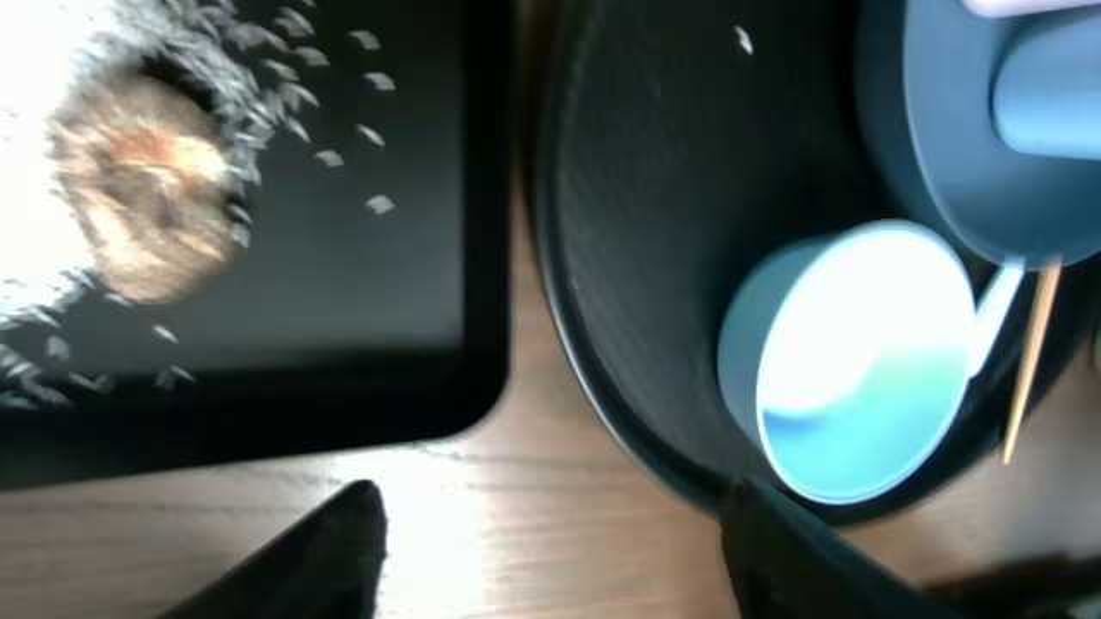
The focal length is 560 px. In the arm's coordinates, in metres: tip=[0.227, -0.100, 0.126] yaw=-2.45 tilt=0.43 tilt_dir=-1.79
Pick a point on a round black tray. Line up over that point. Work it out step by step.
Round black tray: at (701, 165)
Spot straight below the gripper: (435, 331)
Offset right in the image ~ 0.115 m
Offset up in the image ~ 0.066 m
Image right, in the arm's axes = (cos(yaw), sin(yaw)) = (cos(-2.45), sin(-2.45)) = (-0.770, -0.638)
Image up, in the arm's axes = (-sin(yaw), cos(yaw)) = (0.638, -0.770)
Move = offset right * image right + offset up * image up = 0.115 * (-0.770, -0.638) + 0.066 * (0.638, -0.770) = (-0.046, -0.124) m
New position = tip + move = (0.227, -0.100) + (-0.046, -0.124) = (0.181, -0.224) m
Distance to move = sqrt((-0.046)**2 + (-0.124)**2) = 0.132 m
Already lined up (within 0.02 m)? 0.132 >= 0.02, so no
